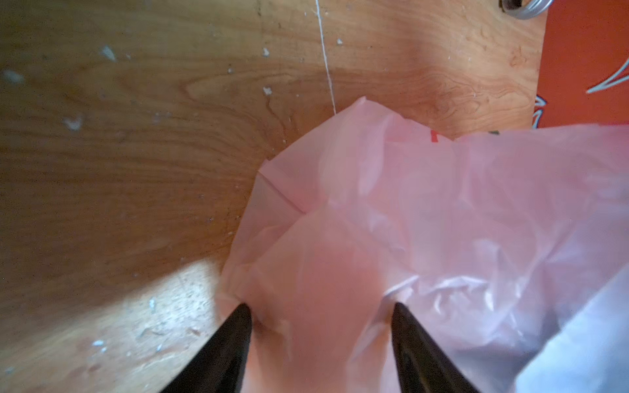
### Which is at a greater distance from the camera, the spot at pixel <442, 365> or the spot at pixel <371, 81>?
the spot at pixel <371, 81>

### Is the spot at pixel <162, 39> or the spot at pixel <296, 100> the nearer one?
the spot at pixel <162, 39>

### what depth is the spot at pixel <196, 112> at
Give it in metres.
~0.103m

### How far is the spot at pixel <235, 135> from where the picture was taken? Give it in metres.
~0.115m

